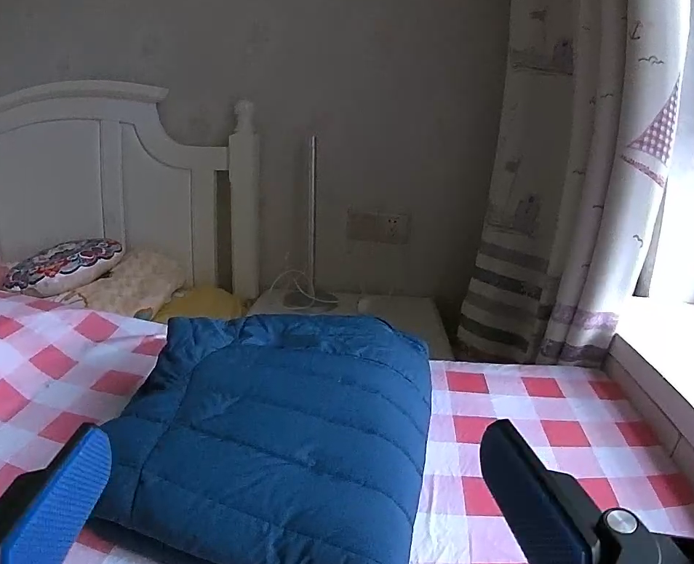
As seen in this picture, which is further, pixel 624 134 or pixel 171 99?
pixel 171 99

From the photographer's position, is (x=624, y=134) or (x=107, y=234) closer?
(x=624, y=134)

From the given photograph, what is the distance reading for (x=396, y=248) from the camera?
1273mm

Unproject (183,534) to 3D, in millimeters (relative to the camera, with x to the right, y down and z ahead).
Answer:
(-114, 183, 272)

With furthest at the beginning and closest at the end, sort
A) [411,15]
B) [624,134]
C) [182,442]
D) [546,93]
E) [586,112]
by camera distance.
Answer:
1. [411,15]
2. [546,93]
3. [586,112]
4. [624,134]
5. [182,442]

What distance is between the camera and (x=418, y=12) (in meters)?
1.058

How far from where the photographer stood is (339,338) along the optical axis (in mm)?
477

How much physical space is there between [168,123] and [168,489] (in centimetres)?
118.2

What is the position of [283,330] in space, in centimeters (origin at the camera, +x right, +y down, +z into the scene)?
(-6.8, 5.1, 47.4)

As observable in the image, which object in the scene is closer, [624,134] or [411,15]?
[624,134]

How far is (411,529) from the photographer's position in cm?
29.7

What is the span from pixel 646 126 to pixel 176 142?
46.76 inches

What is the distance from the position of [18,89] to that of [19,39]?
0.204 metres

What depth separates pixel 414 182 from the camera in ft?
3.974

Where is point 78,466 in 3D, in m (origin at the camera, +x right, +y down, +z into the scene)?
(-0.059, 0.041, 0.081)

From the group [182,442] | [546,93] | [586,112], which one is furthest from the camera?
[546,93]

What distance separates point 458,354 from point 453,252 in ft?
1.163

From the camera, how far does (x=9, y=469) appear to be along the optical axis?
341 millimetres

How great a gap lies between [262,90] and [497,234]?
0.739m

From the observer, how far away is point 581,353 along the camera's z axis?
600 mm

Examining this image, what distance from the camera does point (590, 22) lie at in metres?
0.589

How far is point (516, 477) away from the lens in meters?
0.090

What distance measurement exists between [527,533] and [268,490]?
25.4cm
